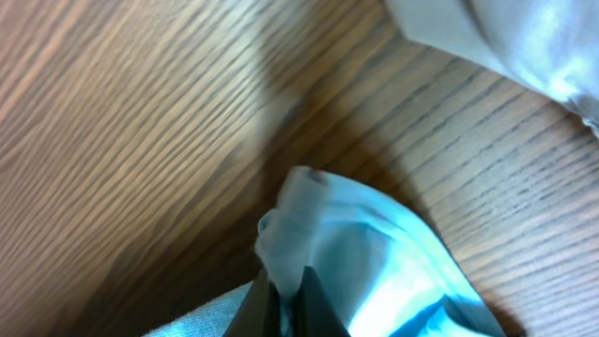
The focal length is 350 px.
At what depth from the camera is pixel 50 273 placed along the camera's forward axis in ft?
0.760

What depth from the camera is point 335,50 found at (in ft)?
0.466

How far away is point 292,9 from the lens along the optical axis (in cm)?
13.6

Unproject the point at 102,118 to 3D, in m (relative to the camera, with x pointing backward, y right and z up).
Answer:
(-0.169, -0.099, 0.025)

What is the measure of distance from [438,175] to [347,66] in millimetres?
67

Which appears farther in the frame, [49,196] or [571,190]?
[49,196]

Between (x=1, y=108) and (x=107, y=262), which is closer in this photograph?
(x=1, y=108)

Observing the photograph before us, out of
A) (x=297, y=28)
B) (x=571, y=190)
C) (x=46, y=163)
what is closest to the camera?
(x=297, y=28)

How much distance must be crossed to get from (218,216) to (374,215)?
0.084 metres

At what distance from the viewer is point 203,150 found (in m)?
0.172

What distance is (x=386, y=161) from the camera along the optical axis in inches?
6.46

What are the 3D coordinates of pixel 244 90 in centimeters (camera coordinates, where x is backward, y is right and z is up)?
(-15.4, -2.5, 3.5)

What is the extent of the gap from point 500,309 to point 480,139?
0.109m

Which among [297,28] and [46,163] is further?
[46,163]

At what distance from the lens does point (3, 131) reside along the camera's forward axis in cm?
17.8

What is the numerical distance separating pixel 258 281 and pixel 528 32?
9.6cm

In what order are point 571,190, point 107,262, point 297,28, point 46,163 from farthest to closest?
point 107,262
point 46,163
point 571,190
point 297,28

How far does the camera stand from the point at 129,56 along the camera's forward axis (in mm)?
152

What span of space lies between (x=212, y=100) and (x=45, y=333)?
253mm

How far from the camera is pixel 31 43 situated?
0.502 feet

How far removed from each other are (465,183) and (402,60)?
0.219 ft

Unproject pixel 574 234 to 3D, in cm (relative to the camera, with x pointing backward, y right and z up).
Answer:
(-17.3, 13.3, -3.2)

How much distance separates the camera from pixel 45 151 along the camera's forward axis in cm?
18.2
